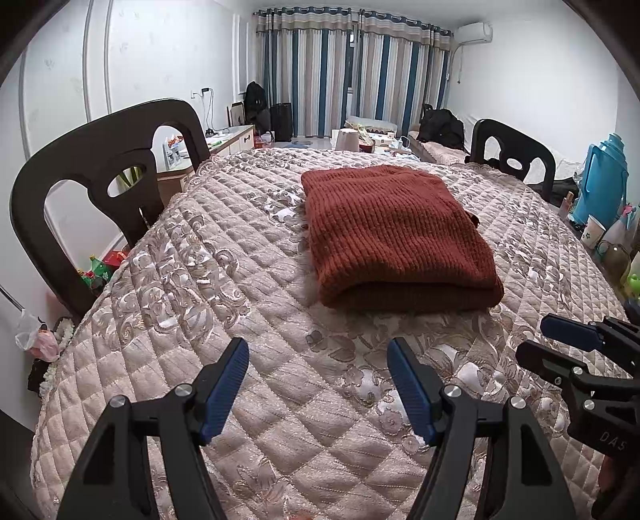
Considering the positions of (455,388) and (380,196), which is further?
(380,196)

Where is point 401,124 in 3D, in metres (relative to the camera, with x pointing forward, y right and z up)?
(3.437, 1.454, 2.572)

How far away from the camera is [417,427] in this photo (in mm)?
70

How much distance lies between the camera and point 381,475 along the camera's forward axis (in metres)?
0.103

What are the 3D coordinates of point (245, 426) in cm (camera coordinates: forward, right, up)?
(12.3, -4.3, -9.1)

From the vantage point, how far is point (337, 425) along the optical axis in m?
0.127

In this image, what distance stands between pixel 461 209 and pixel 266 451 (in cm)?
25.5

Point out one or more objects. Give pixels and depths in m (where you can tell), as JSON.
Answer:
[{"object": "rust-red knit sweater", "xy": [392, 232], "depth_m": 0.180}, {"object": "cup", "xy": [593, 233]}]

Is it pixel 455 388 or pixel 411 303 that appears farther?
pixel 411 303

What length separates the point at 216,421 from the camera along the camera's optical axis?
70 millimetres

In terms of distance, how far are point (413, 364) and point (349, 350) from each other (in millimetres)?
79

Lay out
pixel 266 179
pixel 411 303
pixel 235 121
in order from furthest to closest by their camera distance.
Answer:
pixel 235 121
pixel 266 179
pixel 411 303

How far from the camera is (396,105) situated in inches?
127.12

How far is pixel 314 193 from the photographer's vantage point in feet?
0.784

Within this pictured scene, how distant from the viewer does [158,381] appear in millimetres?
136

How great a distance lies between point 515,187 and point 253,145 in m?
2.953

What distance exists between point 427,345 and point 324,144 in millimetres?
3784

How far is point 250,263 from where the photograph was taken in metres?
0.228
